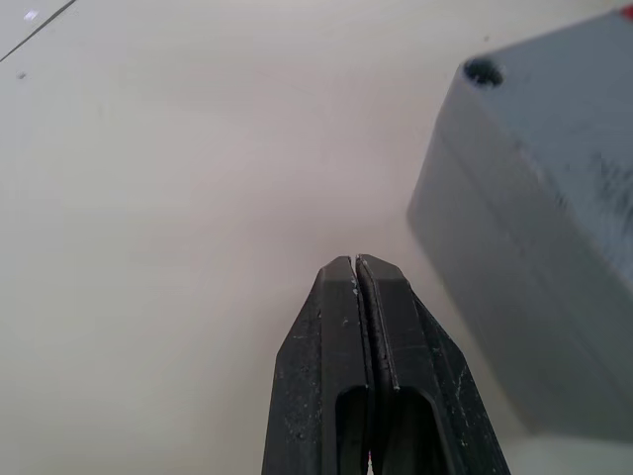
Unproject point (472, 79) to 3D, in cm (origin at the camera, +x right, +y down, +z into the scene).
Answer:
(3.4, -3.4, 8.4)

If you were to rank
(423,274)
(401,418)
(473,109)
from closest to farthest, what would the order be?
(401,418), (473,109), (423,274)

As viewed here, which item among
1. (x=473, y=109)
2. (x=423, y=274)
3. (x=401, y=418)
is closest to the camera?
(x=401, y=418)

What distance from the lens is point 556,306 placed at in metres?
0.078

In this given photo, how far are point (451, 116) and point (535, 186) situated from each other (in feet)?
0.093

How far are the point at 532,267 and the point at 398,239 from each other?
53mm

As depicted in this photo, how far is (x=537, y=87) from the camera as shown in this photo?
3.23 inches

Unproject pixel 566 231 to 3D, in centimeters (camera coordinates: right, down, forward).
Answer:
(4.6, -0.1, 7.0)

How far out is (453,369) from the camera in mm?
62

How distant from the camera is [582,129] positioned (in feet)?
0.249

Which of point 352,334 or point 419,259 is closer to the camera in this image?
point 352,334

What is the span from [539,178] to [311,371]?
0.054m

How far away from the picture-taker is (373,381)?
60mm

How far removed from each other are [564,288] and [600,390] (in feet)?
0.070

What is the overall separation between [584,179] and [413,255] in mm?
63

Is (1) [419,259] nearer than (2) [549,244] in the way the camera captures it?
No

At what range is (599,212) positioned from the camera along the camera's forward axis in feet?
0.220

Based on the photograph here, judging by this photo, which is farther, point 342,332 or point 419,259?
point 419,259

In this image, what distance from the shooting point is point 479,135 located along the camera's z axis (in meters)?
0.084

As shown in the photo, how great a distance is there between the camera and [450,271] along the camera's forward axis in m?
0.117

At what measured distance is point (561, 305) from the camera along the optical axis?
76 mm

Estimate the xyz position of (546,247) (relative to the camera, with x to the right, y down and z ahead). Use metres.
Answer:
(0.045, 0.002, 0.076)
